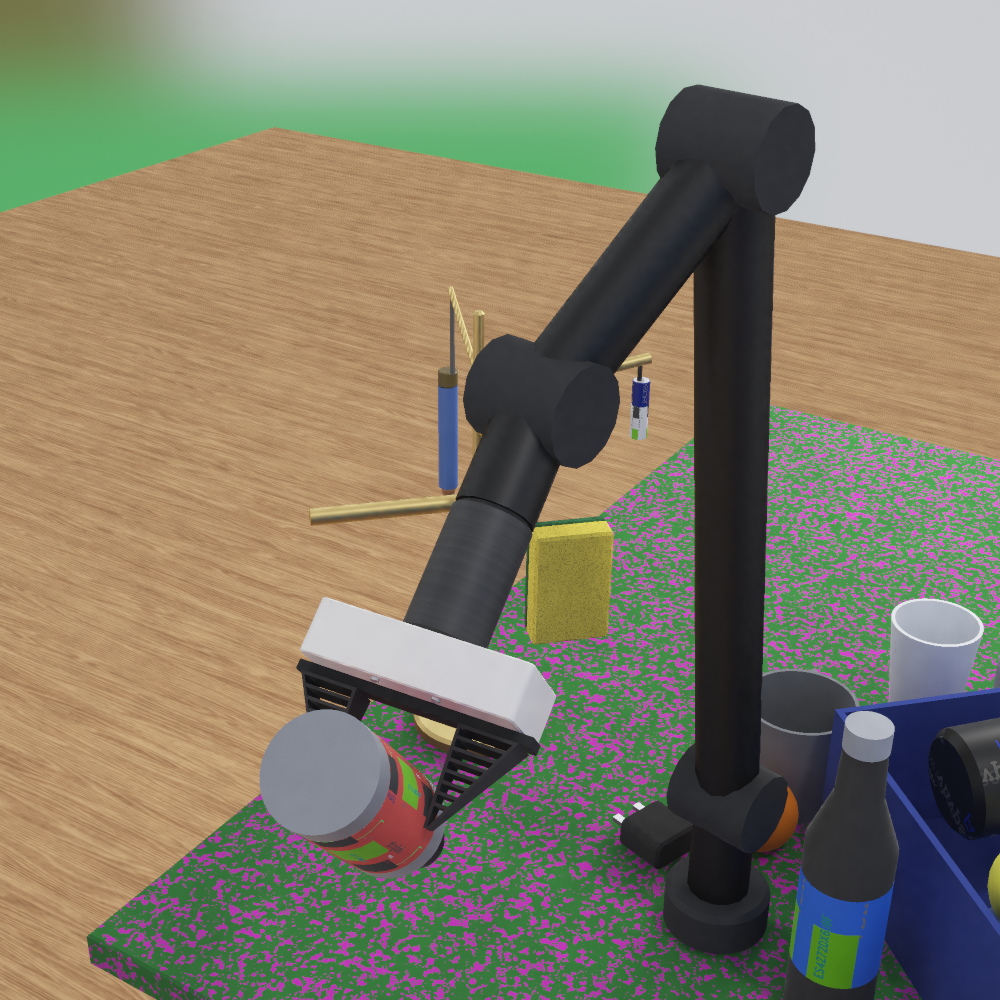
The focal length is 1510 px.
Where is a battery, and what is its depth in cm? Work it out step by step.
Location: (639, 408)
Edge pixels: (638, 439), (641, 380)
Apparent size = sqrt((641 - 638)^2 + (439 - 380)^2) = 59 px
Physical size ≈ 5.0 cm
Depth = focal length * physical size / apparent size = 1510 * 5.0 / 59 = 128.0 cm
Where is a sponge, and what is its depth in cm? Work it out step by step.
Location: (568, 580)
Edge pixels: (567, 640), (570, 519)
Apparent size = sqrt((570 - 567)^2 + (640 - 519)^2) = 121 px
Physical size ≈ 8.9 cm
Depth = focal length * physical size / apparent size = 1510 * 8.9 / 121 = 111.1 cm
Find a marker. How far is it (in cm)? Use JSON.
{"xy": [448, 430], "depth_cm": 129.0}
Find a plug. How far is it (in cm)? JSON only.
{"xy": [655, 834], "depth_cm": 114.9}
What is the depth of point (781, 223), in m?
5.657
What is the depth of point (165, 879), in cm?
113.6
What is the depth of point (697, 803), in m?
1.034
